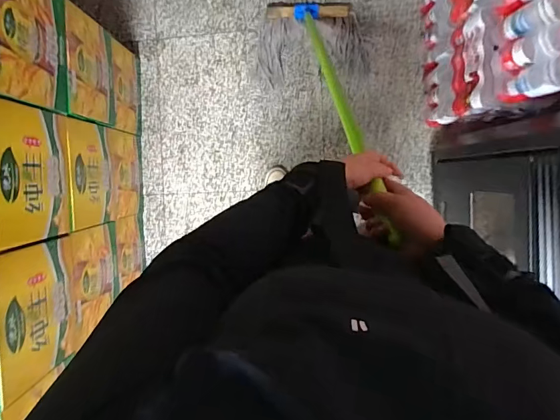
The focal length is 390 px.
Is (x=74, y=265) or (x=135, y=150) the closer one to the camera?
(x=74, y=265)

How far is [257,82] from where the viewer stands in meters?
1.411

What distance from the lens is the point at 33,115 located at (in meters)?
0.769

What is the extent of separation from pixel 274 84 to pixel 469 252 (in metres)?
1.130

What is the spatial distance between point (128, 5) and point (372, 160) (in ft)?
4.256

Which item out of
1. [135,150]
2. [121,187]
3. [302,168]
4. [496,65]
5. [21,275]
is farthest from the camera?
[135,150]

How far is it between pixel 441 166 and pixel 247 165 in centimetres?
64.4

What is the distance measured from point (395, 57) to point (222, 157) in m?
0.712

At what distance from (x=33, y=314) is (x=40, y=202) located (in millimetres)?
239

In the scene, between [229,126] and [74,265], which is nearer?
[74,265]

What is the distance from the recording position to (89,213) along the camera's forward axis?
39.51 inches

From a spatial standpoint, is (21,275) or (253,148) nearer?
(21,275)

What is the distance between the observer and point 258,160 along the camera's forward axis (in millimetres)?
1441

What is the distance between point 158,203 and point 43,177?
646 millimetres

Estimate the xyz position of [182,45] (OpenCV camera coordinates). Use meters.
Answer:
(-0.374, -0.628, 1.404)

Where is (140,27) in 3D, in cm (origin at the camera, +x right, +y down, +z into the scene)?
(-53.9, -70.8, 140.3)

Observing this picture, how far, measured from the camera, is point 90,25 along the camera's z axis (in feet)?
3.293

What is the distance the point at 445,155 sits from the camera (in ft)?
4.194

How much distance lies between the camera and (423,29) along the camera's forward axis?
138.7cm

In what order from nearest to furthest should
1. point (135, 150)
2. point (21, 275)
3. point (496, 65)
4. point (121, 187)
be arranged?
point (21, 275), point (496, 65), point (121, 187), point (135, 150)

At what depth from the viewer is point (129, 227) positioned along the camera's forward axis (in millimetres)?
1285

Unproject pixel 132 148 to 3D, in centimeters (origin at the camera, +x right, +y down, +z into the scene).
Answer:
(-53.5, -22.2, 132.6)

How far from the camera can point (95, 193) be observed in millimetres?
1036
